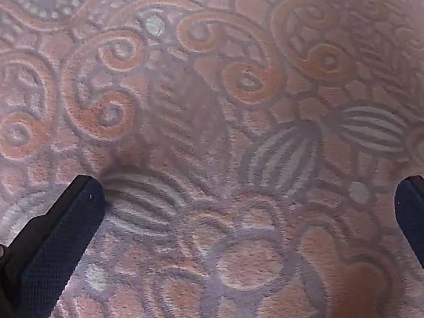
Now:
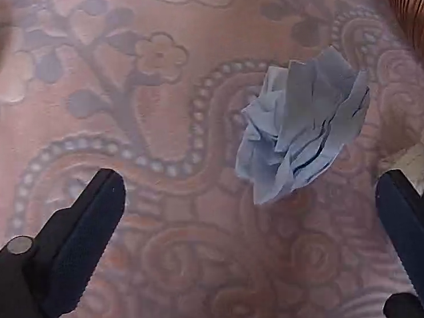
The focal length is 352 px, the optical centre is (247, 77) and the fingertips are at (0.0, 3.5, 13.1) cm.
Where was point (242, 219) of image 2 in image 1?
[410, 0]
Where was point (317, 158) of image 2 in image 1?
out of view
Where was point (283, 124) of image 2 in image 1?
out of view
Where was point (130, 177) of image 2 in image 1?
out of view
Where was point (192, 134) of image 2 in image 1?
out of view
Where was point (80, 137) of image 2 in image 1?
out of view
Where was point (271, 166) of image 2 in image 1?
out of view
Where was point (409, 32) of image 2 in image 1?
out of view
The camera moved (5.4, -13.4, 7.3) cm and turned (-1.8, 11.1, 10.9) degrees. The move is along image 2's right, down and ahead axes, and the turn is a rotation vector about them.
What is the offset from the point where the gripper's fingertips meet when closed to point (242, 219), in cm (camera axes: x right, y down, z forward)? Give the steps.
In image 1: (410, 0)
Lens distortion: too large to triangulate
Depth ≈ 14.5 cm
Right of the camera ≈ -0.2 cm
Down from the camera ≈ 6.2 cm
Offset = (right, down, depth) - fingertips = (-0.2, 6.2, 14.5) - (0.0, 3.5, 13.1) = (-0.2, 2.7, 1.4) cm
Would the fingertips close on that exact spot? no
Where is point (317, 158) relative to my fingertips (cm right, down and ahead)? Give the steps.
In image 1: out of view, so can't triangulate
Depth ≈ 13.8 cm
Right of the camera = (x - centre x) · depth / focal length = (317 - 247) · 13.8 / 352 = 2.7 cm
Down from the camera = (y - centre y) · depth / focal length = (158 - 77) · 13.8 / 352 = 3.2 cm
Offset = (right, down, depth) - fingertips = (2.7, 3.2, 13.8) - (0.0, 3.5, 13.1) = (2.7, -0.3, 0.7) cm
Would the fingertips close on that exact spot? maybe
